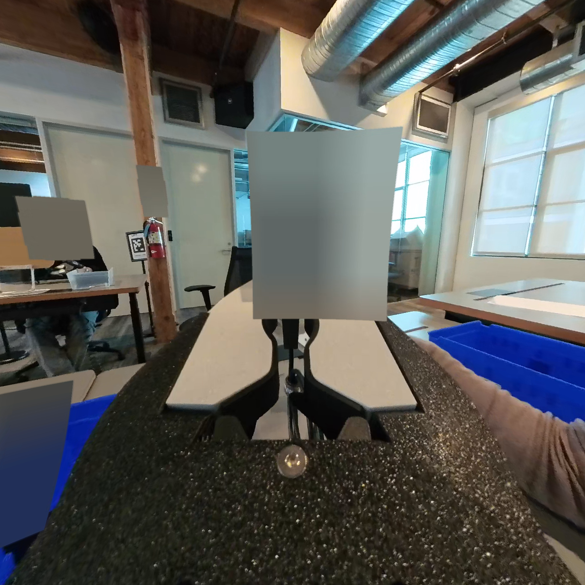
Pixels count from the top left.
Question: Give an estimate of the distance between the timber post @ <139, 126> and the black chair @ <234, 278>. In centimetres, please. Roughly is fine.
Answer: 158

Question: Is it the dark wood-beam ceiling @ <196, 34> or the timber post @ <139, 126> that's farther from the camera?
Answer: dark wood-beam ceiling

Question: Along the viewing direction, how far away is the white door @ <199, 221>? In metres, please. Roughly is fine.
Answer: 3.75

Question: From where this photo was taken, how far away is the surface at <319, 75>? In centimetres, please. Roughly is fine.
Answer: 270

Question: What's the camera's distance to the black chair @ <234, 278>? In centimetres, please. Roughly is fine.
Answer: 204

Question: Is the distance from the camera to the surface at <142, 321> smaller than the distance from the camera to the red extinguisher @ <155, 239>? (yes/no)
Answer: No.

